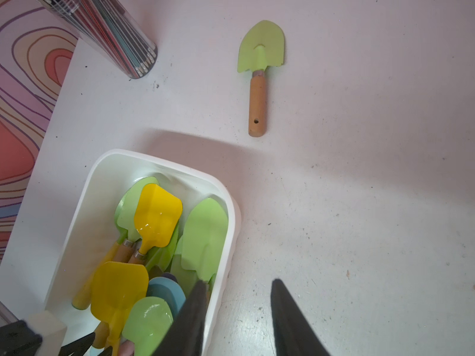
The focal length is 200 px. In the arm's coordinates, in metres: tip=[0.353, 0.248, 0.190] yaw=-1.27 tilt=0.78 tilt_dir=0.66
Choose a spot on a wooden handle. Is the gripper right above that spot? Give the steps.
Wooden handle: at (257, 93)
Spot straight below the gripper: (283, 255)
Gap right in the picture ~ -0.020 m
Gap up in the picture ~ 0.204 m
Picture right, in the arm's axes = (cos(yaw), sin(yaw)) = (cos(-1.27), sin(-1.27)) = (0.296, -0.955)
Picture up, in the arm's axes = (-sin(yaw), cos(yaw)) = (0.955, 0.296)
Move = gap right * picture right + gap up * picture up = -0.020 * (0.296, -0.955) + 0.204 * (0.955, 0.296) = (0.189, 0.079) m
New position = tip + move = (0.353, 0.248) + (0.189, 0.079) = (0.542, 0.327) m
Distance to move = sqrt(0.189**2 + 0.079**2) = 0.205 m
Lined up (within 0.02 m)? 0.205 >= 0.02, so no
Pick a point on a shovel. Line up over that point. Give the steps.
Shovel: at (261, 48)
Spot straight below the gripper: (283, 255)
Gap right in the picture ~ -0.013 m
Gap up in the picture ~ 0.277 m
Picture right, in the arm's axes = (cos(yaw), sin(yaw)) = (cos(-1.27), sin(-1.27)) = (0.296, -0.955)
Picture up, in the arm's axes = (-sin(yaw), cos(yaw)) = (0.955, 0.296)
Move = gap right * picture right + gap up * picture up = -0.013 * (0.296, -0.955) + 0.277 * (0.955, 0.296) = (0.261, 0.094) m
New position = tip + move = (0.353, 0.248) + (0.261, 0.094) = (0.614, 0.342) m
Distance to move = sqrt(0.261**2 + 0.094**2) = 0.277 m
Lined up to begin with (within 0.02 m)? 0.277 >= 0.02, so no
